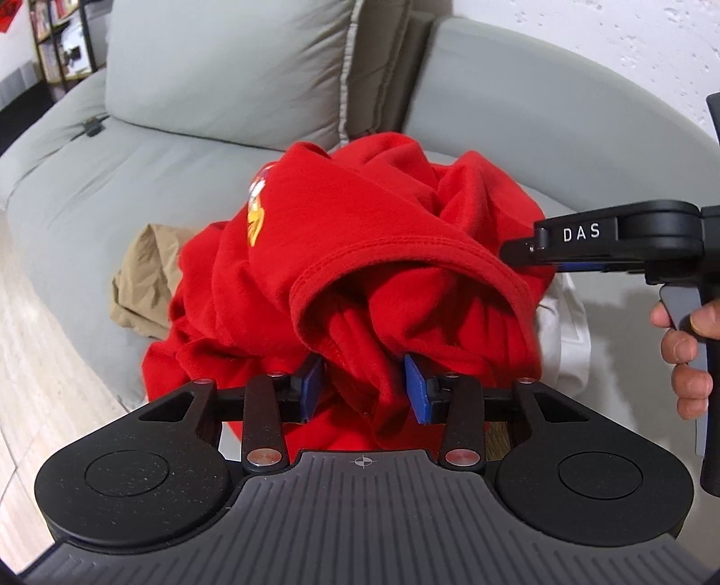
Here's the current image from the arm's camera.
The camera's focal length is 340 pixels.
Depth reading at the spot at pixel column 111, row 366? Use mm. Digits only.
286
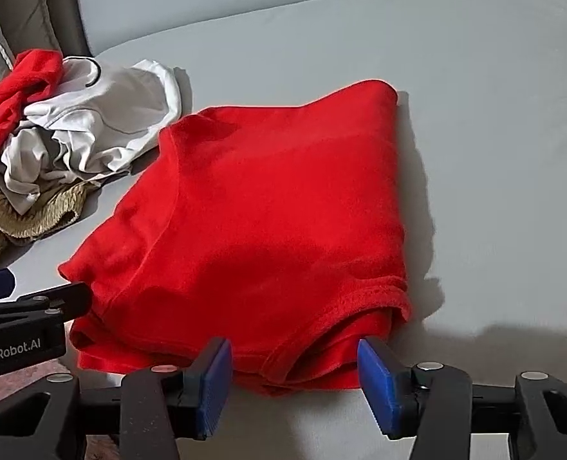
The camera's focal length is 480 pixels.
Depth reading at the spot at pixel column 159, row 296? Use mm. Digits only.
272
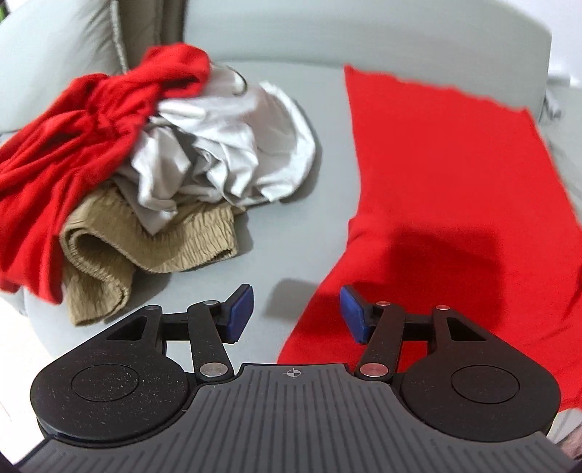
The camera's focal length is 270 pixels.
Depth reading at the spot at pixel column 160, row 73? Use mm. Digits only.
200
